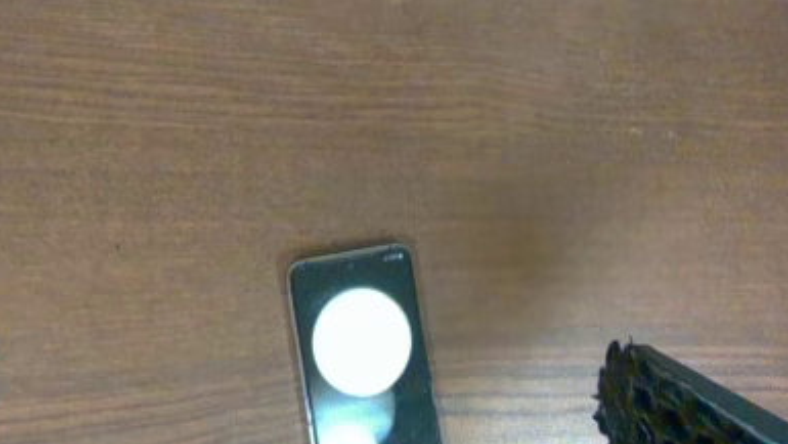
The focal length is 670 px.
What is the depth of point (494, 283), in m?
0.40
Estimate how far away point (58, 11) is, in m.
0.36
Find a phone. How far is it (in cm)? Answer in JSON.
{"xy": [367, 373], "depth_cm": 36.3}
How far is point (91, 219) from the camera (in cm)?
34.5
